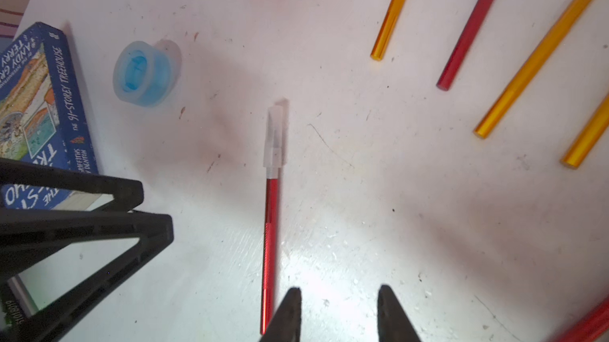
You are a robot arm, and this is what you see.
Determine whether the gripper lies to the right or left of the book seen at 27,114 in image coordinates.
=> right
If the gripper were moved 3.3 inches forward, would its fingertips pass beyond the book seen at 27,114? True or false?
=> False.
